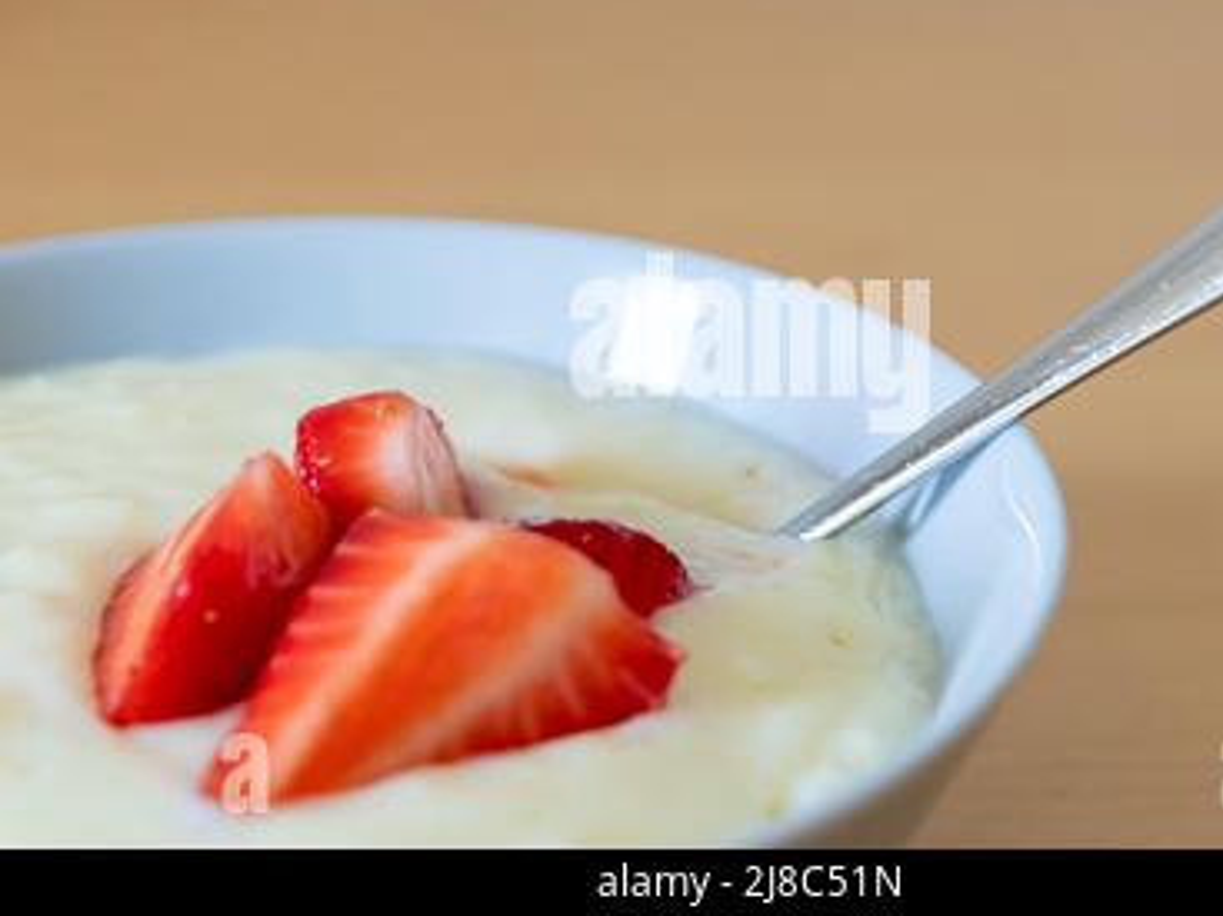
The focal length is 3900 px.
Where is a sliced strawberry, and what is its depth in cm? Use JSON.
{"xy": [444, 654], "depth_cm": 36.2}
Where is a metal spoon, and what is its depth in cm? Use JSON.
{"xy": [1141, 308], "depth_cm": 41.2}
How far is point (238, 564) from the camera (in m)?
0.378
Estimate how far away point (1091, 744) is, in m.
0.427
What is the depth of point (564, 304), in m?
0.461
